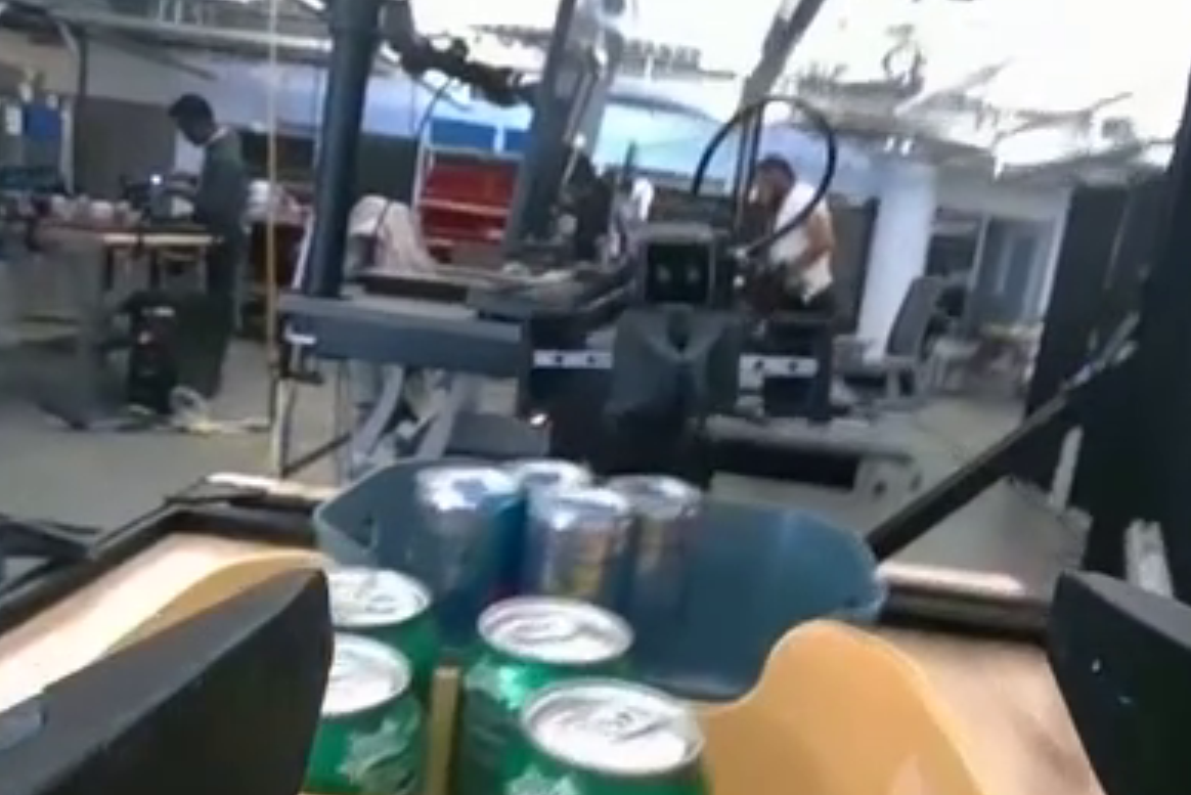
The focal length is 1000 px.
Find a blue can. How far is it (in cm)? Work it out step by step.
Pixel: (465, 541)
Edge pixels: (407, 549), (520, 562)
Apparent size = sqrt((520 - 407)**2 + (562 - 549)**2) = 114 px
Actual size ~ 5.7 cm
Depth = focal length * actual size / apparent size = 1000 * 5.7 / 114 = 50.0 cm
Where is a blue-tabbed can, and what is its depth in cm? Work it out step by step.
Pixel: (581, 517)
Edge pixels: (527, 540), (628, 551)
Apparent size = sqrt((628 - 527)**2 + (551 - 540)**2) = 102 px
Actual size ~ 5.0 cm
Depth = focal length * actual size / apparent size = 1000 * 5.0 / 102 = 49.0 cm
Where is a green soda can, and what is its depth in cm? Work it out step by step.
Pixel: (385, 609)
Edge pixels: (333, 569), (438, 659)
Apparent size = sqrt((438 - 333)**2 + (659 - 569)**2) = 138 px
Actual size ~ 5.1 cm
Depth = focal length * actual size / apparent size = 1000 * 5.1 / 138 = 37.0 cm
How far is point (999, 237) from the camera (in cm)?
435.5
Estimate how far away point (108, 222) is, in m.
4.392
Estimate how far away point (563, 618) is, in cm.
35.6
